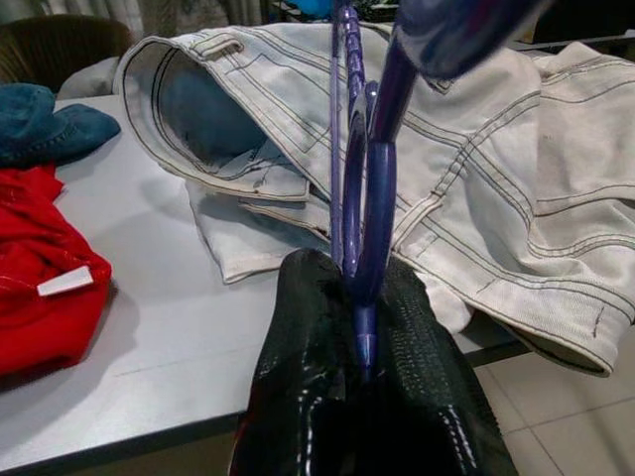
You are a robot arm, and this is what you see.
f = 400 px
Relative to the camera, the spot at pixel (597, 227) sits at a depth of 23.9 centimetres.
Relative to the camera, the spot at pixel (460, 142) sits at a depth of 27.4 centimetres.
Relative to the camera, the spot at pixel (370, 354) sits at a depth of 6.6 centimetres.
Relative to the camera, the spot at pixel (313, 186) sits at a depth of 29.2 centimetres.
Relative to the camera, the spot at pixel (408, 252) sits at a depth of 26.3 centimetres.
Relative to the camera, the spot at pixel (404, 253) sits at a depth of 26.4 centimetres.
